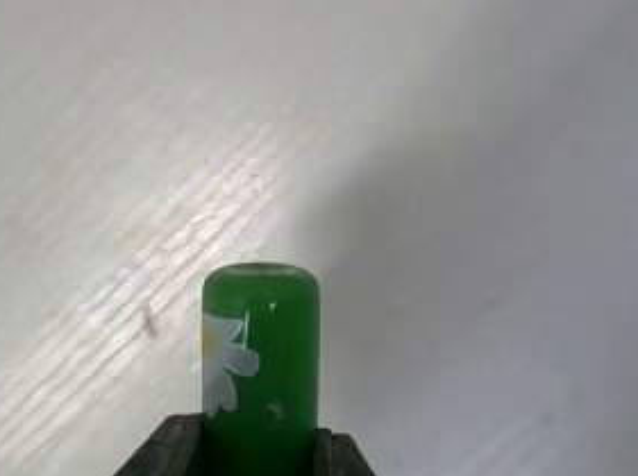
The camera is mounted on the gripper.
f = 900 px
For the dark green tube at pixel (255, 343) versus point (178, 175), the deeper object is point (178, 175).
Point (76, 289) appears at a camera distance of 20 cm.
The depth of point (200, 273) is 20 cm.
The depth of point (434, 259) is 19 cm.
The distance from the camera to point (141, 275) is 20 cm.
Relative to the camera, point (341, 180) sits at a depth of 19 cm.
